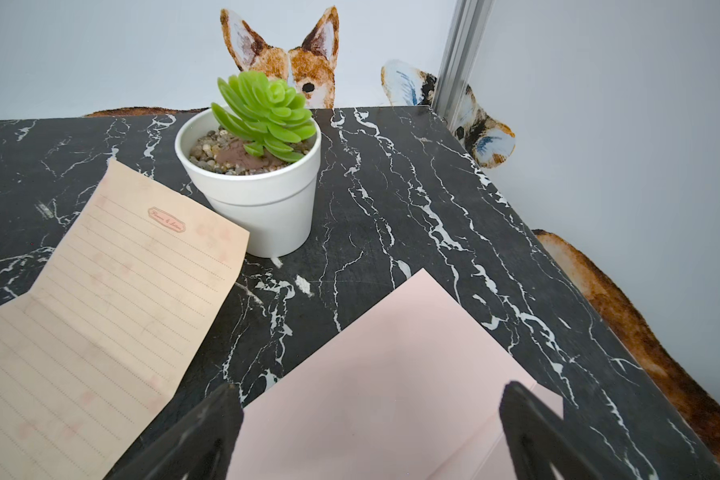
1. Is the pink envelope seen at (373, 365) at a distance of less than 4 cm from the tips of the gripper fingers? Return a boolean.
false
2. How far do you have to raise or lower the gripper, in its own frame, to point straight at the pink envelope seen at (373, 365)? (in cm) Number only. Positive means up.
-6.3
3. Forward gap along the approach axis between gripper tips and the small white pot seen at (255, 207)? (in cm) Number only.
9.9
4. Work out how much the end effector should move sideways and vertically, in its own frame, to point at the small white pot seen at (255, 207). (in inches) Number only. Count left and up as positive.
2.9, 1.2
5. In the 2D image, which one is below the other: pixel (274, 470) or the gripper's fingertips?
pixel (274, 470)
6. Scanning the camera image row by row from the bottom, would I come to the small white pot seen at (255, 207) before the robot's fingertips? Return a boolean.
false
